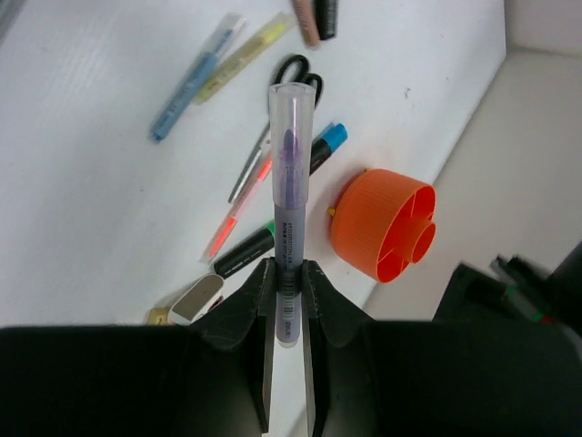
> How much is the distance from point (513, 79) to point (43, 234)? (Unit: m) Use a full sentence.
Taking depth into account, point (513, 79) and point (43, 234) are 0.860 meters apart.
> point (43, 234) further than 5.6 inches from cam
Yes
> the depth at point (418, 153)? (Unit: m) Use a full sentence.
The distance from the camera to point (418, 153) is 0.640 meters.
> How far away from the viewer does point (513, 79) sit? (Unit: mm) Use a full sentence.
Measured from the camera, point (513, 79) is 738 millimeters away.
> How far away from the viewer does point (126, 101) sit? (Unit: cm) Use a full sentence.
From the lens, point (126, 101) is about 24.8 centimeters away.
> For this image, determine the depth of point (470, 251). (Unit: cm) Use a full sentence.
From the lens, point (470, 251) is about 68.2 centimeters away.
